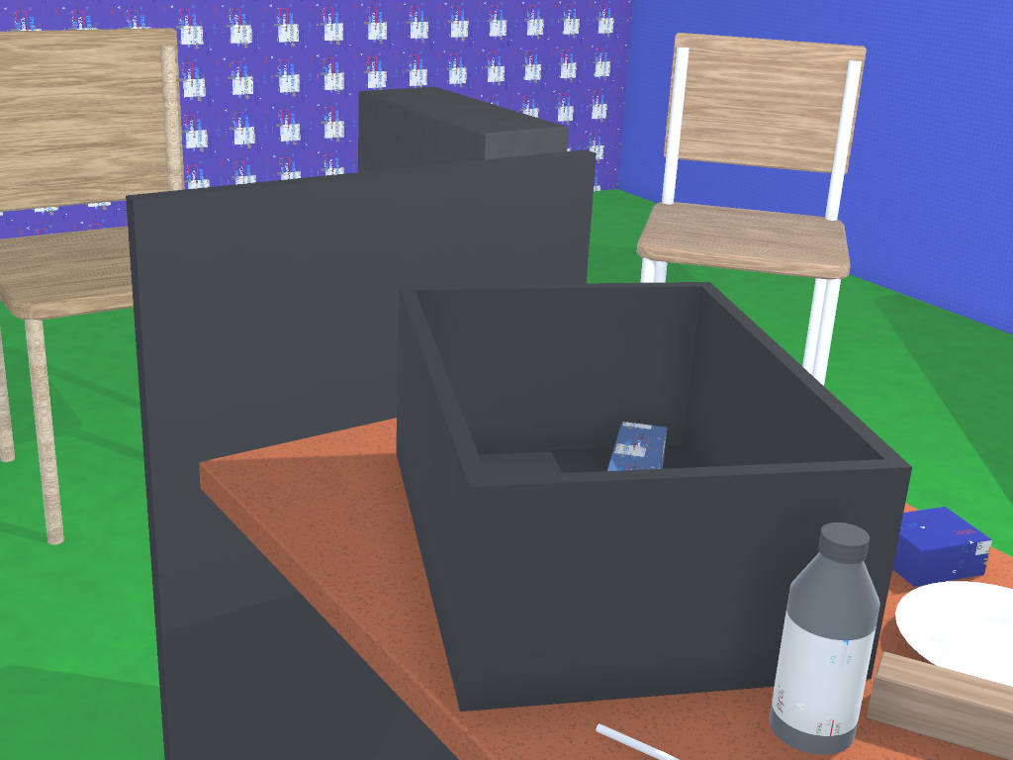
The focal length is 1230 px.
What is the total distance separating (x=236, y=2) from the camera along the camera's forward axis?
12.843ft

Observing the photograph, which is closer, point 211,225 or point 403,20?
point 211,225

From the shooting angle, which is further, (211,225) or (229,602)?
(229,602)

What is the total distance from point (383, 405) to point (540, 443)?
25.8 centimetres

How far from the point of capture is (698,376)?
1185 mm

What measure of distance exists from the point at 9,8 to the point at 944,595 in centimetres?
337.9

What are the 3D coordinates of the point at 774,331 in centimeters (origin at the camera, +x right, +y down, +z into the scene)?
(76.1, -13.9, 350.6)

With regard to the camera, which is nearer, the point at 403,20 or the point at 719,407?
the point at 719,407

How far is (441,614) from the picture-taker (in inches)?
35.69

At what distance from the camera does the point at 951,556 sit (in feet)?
3.314

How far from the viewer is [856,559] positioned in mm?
768

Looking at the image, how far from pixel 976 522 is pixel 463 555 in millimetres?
1960

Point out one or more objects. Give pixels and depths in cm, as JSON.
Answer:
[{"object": "box", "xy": [939, 547], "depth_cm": 100.2}]

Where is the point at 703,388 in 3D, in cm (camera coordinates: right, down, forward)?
(18.8, 0.8, 117.3)

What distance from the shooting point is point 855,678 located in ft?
2.589

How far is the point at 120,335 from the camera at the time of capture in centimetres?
321.6

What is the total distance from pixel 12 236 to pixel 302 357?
9.281ft

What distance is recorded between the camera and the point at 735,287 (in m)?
3.868
